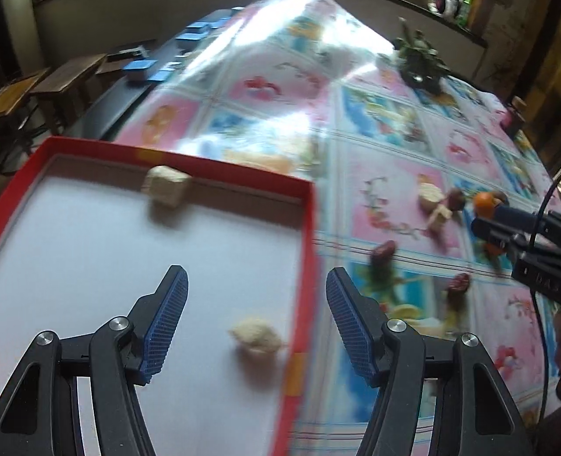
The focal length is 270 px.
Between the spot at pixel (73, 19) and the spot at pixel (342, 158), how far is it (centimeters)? Around 176.8 cm
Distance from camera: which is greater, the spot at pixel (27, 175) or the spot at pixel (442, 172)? The spot at pixel (442, 172)
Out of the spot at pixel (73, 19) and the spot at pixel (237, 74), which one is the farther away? The spot at pixel (73, 19)
